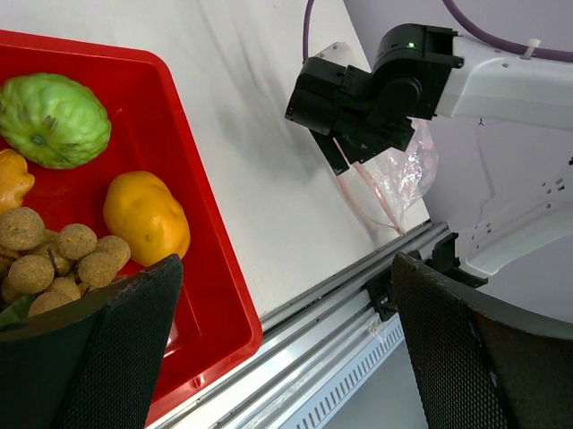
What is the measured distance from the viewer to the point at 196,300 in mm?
345

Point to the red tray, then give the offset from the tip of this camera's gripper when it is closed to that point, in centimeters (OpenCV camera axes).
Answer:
(215, 295), offset (-6.4, 5.8, 17.8)

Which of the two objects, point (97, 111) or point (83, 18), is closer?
point (97, 111)

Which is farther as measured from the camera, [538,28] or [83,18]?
[538,28]

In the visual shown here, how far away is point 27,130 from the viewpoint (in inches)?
9.90

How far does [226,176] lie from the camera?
1.449ft

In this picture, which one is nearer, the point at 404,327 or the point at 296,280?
the point at 404,327

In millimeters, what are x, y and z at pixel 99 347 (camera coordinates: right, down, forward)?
(-45, 32, 84)

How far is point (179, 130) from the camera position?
1.053 feet

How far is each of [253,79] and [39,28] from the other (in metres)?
0.27

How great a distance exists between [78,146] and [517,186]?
2.710 feet

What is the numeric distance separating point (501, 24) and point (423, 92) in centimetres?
58.7

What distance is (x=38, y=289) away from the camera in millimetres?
212

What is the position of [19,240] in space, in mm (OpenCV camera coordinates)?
(-164, 17, 214)

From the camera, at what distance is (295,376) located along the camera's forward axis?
42.6cm

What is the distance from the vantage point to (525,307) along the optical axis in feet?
2.61

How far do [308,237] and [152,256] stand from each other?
26.4 cm

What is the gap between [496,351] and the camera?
72 mm
